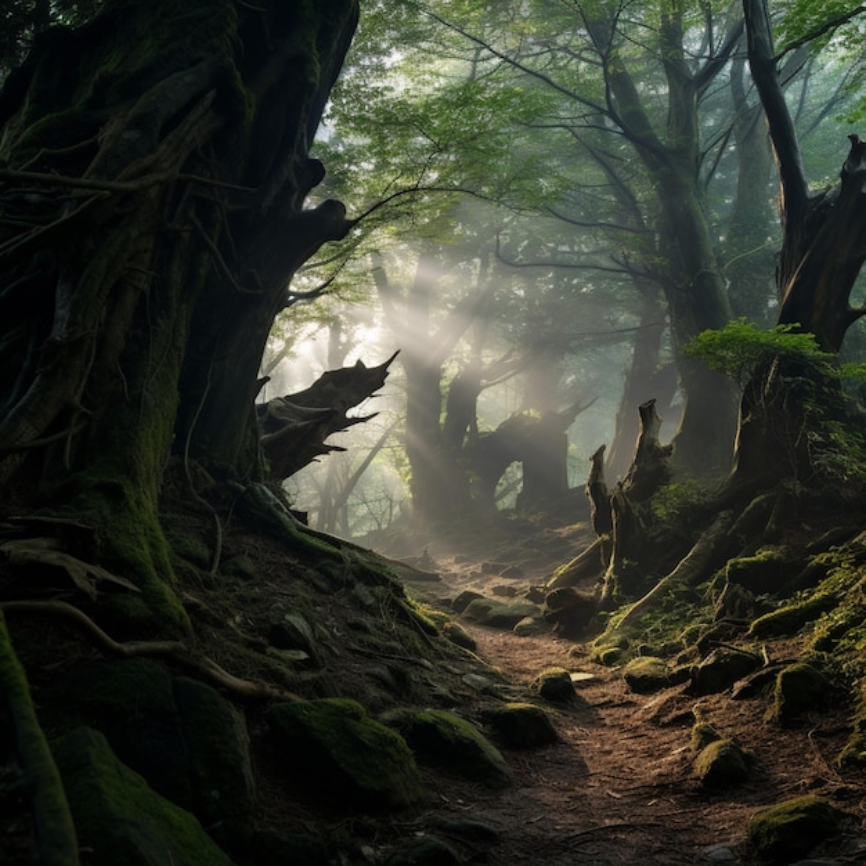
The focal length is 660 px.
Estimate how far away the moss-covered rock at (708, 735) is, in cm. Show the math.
Opposite edges: (692, 750), (718, 733)
True size ≈ 21.3 cm
Size in pixels = √((718 − 692)² + (750 − 733)²) = 31 px
Distance = focal length × true size / size in pixels = 660 × 21.3 / 31 = 453.5 cm
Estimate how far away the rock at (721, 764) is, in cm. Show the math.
Opposite edges: (694, 764), (748, 764)
True size ≈ 32.9 cm
Size in pixels = 748 − 694 = 54 px
Distance = focal length × true size / size in pixels = 660 × 32.9 / 54 = 402.1 cm
